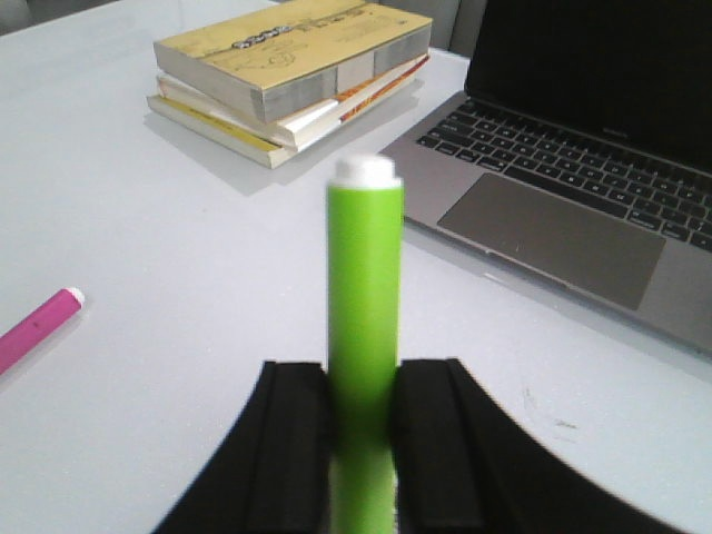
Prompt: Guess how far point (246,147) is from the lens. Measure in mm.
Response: Looks like 446 mm.

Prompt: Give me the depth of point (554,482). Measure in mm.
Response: Around 76 mm.

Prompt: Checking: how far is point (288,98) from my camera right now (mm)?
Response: About 421 mm.

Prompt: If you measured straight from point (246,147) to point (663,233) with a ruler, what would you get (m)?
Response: Looks like 0.319 m.

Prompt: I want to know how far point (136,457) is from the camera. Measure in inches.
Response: 10.4 in or so.

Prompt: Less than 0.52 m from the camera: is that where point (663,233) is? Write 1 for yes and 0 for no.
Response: 1

